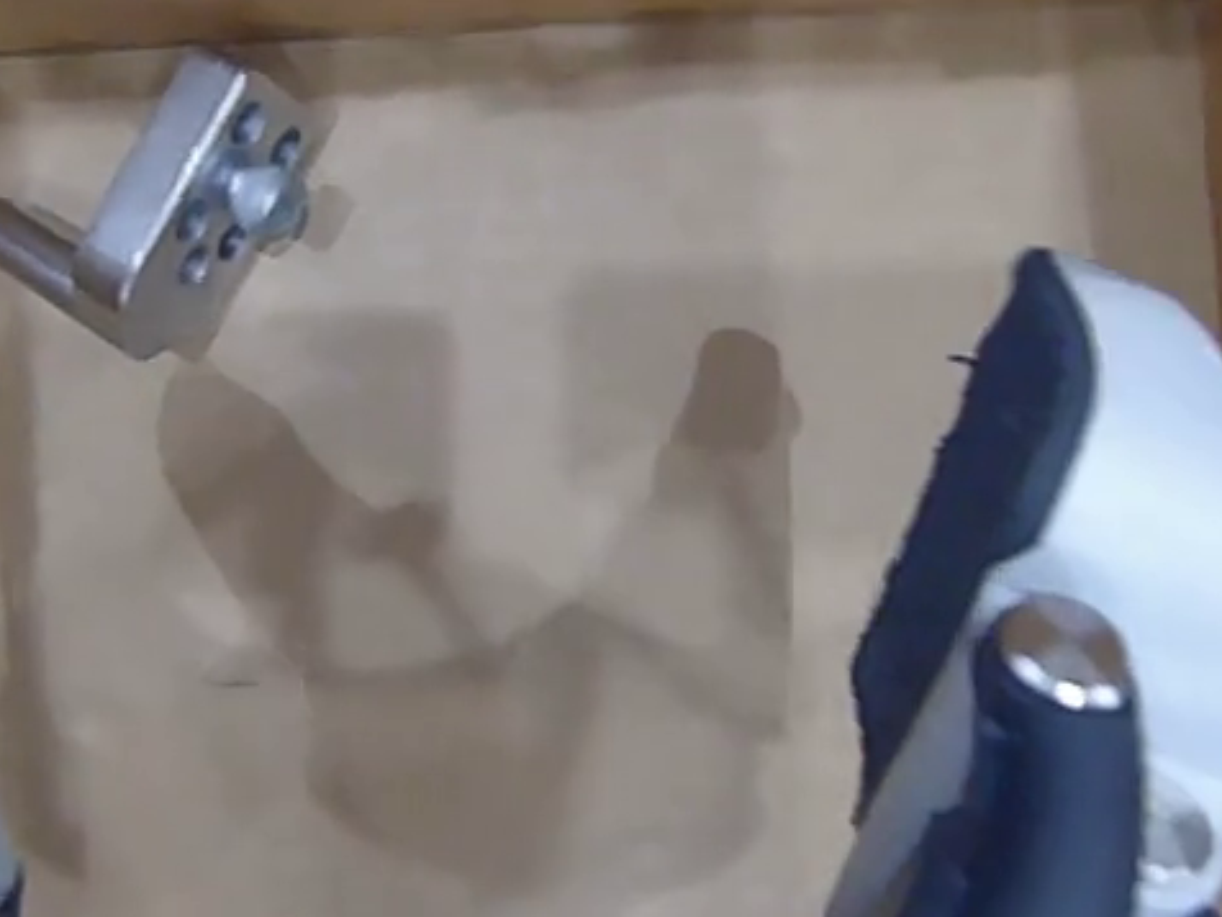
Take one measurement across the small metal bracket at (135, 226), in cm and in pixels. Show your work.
Real span: about 4.2 cm
Opposite edges: (63, 309), (268, 75)
Span in the image = sqrt((268 - 63)^2 + (309 - 75)^2) = 311 px
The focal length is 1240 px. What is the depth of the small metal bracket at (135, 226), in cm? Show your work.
Depth = focal length * real span / span in the image = 1240 * 4.2 / 311 = 16.7 cm
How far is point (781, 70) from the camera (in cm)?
17.6
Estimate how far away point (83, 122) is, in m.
0.180
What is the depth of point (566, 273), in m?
0.178
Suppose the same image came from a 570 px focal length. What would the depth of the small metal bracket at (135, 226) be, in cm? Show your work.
Depth = focal length * real span / span in the image = 570 * 4.2 / 311 = 7.7 cm
